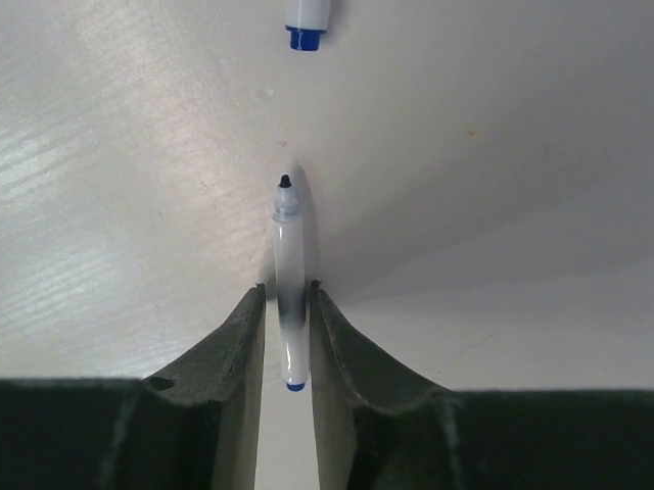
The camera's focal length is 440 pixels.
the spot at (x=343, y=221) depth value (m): 0.14
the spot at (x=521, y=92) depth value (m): 0.11
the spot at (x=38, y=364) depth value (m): 0.19
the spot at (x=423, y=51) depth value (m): 0.11
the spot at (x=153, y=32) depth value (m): 0.11
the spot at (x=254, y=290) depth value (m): 0.14
